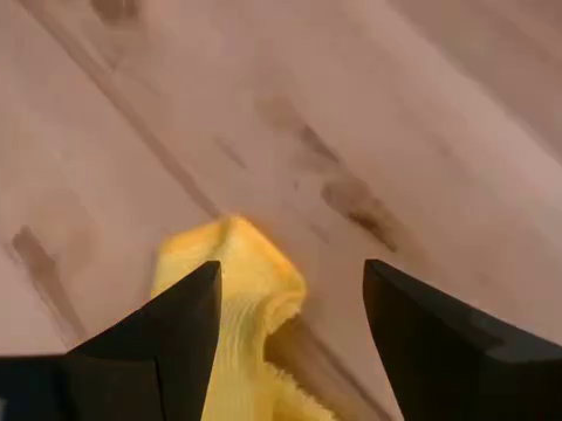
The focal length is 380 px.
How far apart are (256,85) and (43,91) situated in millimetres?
97

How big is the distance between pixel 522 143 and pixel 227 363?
0.390ft

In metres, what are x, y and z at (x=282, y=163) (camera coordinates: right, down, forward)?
(0.000, -0.017, 0.133)

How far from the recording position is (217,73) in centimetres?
13.8

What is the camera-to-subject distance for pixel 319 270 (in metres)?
0.131

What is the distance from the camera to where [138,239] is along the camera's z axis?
149mm

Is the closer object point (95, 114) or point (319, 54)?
point (319, 54)

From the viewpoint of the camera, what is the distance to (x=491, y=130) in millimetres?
117

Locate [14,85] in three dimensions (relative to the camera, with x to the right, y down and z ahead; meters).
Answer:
(-0.119, -0.056, 0.162)

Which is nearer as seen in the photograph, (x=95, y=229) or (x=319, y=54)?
(x=319, y=54)

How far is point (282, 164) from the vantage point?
133mm

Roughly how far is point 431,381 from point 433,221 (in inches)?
2.38

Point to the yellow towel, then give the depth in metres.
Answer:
[244, 310], 0.134 metres

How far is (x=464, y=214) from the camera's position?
120 mm

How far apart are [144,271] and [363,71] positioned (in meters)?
0.110

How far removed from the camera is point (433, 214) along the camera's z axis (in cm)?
12.2

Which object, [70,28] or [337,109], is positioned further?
[70,28]

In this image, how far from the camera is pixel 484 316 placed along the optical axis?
0.074 metres
